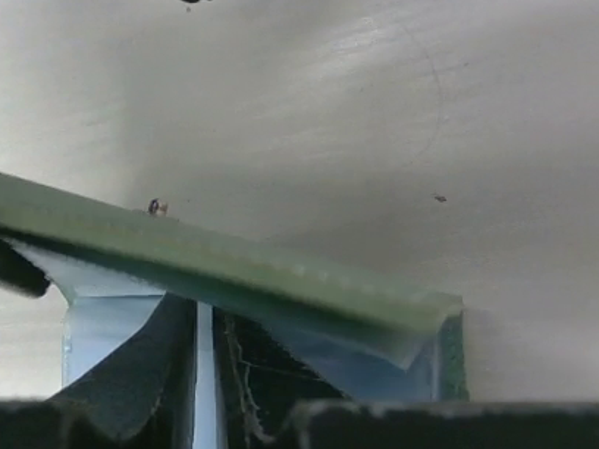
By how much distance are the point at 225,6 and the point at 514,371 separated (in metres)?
0.117

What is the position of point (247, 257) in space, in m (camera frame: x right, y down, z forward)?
(-0.008, 0.005, 0.100)

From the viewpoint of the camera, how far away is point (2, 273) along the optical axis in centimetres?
10.3

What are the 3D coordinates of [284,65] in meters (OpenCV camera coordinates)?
(-0.005, -0.042, 0.167)

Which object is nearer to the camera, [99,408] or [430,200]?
[99,408]

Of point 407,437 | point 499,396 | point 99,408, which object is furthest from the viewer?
point 499,396

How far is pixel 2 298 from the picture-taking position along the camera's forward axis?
17.7 cm

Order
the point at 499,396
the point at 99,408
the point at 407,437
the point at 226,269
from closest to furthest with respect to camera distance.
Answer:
1. the point at 407,437
2. the point at 99,408
3. the point at 226,269
4. the point at 499,396

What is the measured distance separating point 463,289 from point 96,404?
10.3 centimetres

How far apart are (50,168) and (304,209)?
0.076m

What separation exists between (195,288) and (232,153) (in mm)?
72

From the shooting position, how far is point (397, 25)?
16.3 centimetres

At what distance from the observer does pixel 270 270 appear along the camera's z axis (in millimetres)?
98

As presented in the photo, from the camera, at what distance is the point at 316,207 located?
16.3 cm

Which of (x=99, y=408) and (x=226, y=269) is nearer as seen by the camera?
(x=99, y=408)

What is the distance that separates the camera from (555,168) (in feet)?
0.506

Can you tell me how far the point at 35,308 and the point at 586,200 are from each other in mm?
145

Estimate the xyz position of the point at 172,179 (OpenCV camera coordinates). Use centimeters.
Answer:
(-3.5, -1.2, 17.0)

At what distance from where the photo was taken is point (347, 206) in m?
0.162

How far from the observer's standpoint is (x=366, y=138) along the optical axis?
162 millimetres

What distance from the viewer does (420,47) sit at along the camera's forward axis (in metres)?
0.161

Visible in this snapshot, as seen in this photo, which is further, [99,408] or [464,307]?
[464,307]
